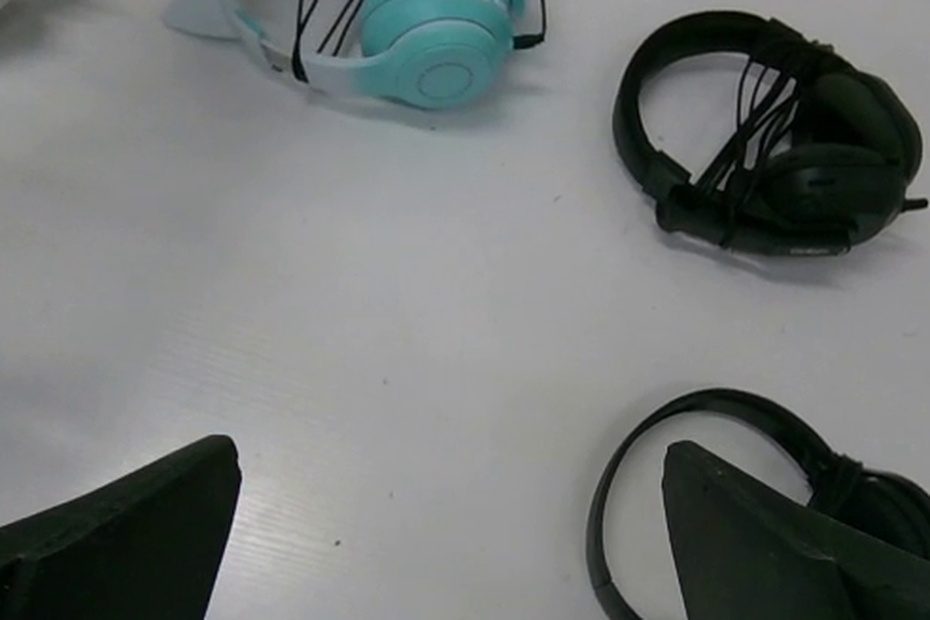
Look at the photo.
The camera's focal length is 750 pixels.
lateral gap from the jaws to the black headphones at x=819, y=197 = right 199 millimetres
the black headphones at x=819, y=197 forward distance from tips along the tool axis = 260 millimetres
